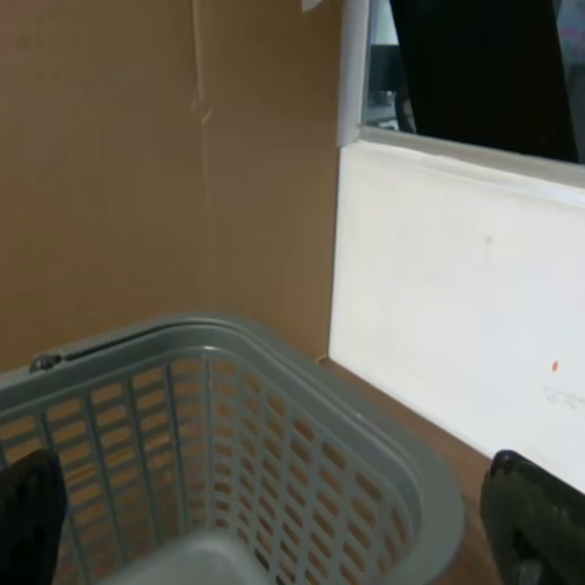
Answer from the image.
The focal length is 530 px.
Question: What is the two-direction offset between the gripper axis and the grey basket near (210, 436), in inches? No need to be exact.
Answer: It's 2 inches to the left and 10 inches down in the gripper's frame.

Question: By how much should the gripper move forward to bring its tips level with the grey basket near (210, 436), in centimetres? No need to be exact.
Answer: Roughly 31 centimetres ahead of the tips.

